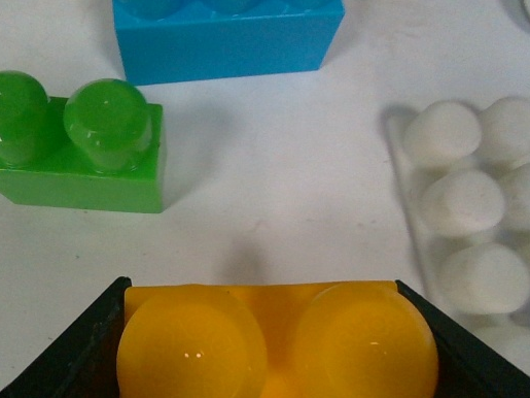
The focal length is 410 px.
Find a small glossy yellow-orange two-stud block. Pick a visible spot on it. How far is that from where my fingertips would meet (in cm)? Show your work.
Where the fingertips would meet: at (260, 293), depth: about 10.2 cm
Small glossy yellow-orange two-stud block: at (218, 360), depth: about 6.8 cm
Forward = object depth - fingertip depth = 6.8 - 10.2 = -3.4 cm
Right of the fingertips: about -1.0 cm
Down from the fingertips: about 0.5 cm
Distance = sqrt(forward^2 + right^2 + down^2) = sqrt((-3.4)^2 + (-1.0)^2 + 0.5^2) = 3.6 cm
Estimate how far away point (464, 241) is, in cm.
17.1
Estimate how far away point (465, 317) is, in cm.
16.5
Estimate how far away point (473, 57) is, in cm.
21.9
